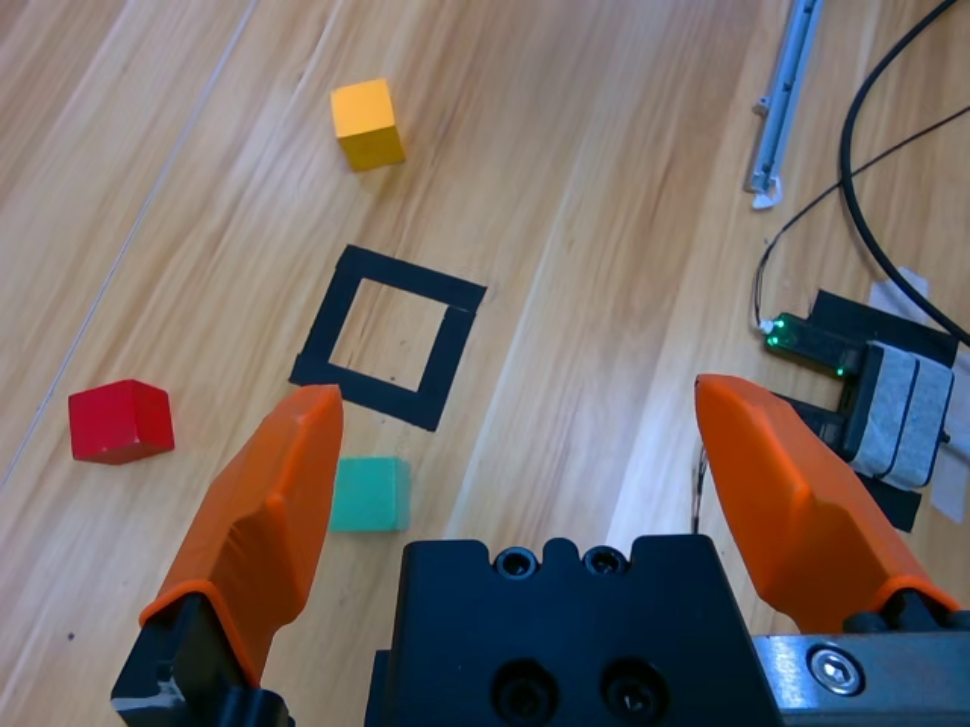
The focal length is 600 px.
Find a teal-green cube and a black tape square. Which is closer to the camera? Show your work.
Teal-green cube: at (372, 488), depth ≈ 32.8 cm
Black tape square: at (419, 408), depth ≈ 37.9 cm
Comparison: 32.8 < 37.9
Answer: teal-green cube
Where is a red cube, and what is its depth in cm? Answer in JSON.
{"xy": [123, 417], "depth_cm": 34.7}
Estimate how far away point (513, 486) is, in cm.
36.3
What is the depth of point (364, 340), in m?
0.392
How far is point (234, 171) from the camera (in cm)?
43.0
